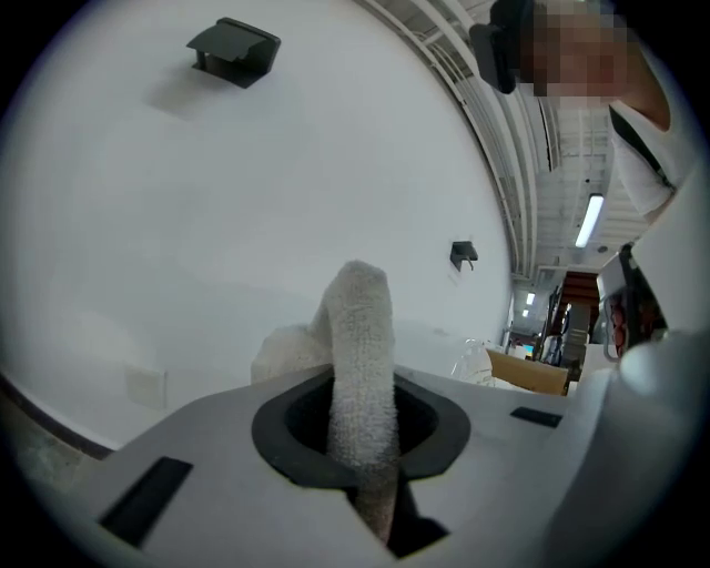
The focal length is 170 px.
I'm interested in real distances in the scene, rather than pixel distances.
Query: distance from the spot at (x=415, y=184) to the spot at (x=422, y=323)? Tell me briefly.
Result: Roughly 599mm.
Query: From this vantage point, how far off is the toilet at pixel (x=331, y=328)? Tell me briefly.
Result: I don't see the toilet anywhere in the frame.
Query: Find a white wall and give the pixel.
Result: (x=222, y=222)
